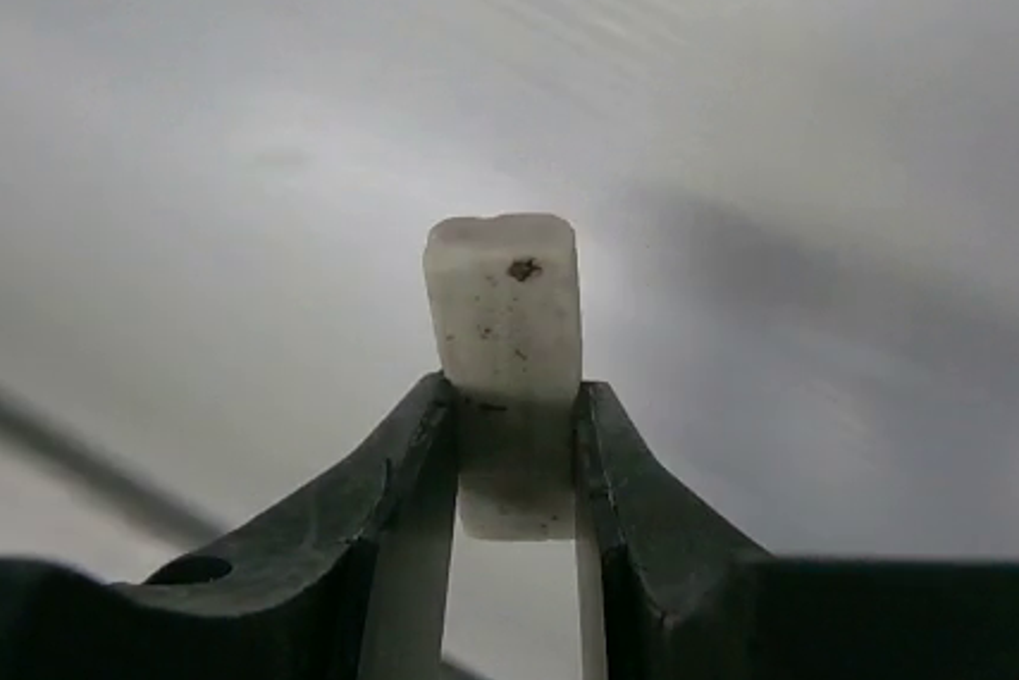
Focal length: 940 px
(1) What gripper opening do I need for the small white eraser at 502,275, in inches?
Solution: 0.7 inches
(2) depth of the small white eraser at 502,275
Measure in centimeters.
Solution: 12.8 centimeters
